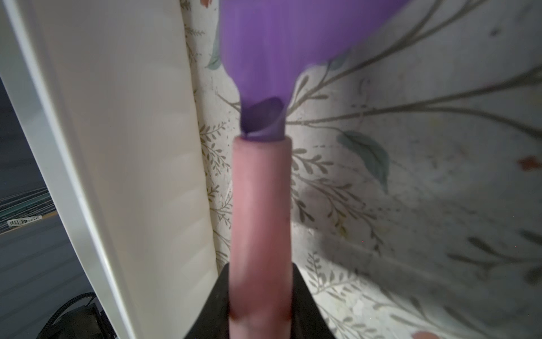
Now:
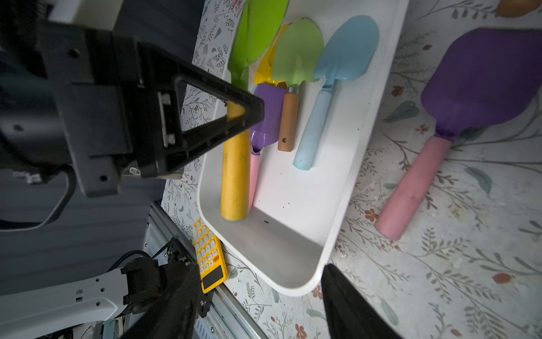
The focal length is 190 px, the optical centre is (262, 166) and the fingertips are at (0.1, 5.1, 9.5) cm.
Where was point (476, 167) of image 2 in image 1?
[355, 129]
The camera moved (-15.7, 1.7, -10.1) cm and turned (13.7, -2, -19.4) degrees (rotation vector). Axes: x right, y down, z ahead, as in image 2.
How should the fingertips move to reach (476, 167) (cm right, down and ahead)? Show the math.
Match in image 1: (355, 129)
Lens distortion: small
With the camera's turn undone = (355, 129) rotated by (-13.7, 2, 19.4) degrees = (363, 208)
Parallax in x = 363 - 476 = -113 px
Pixels from centre = 363 - 262 = 101 px
Depth = (focal length * move right - pixels from centre * move ahead) / parallax = (190 * (-15.7) - 101 * (-10.1)) / (-113) = (-2983 - (-1020.1)) / (-113) = -1962.9 / (-113) = 17.4 cm
Right of the camera = (x - centre x) * depth / focal length = (476 - 262) * 17.4 / 190 = 19.6 cm
Down from the camera = (y - centre y) * depth / focal length = (167 - 166) * 17.4 / 190 = 0.1 cm
From the fingertips = (right, down, depth) - fingertips = (19.6, 0.1, 17.4) - (0.1, 5.1, 9.5) = (19.5, -5.0, 7.9) cm
Would the fingertips close on that exact spot? no
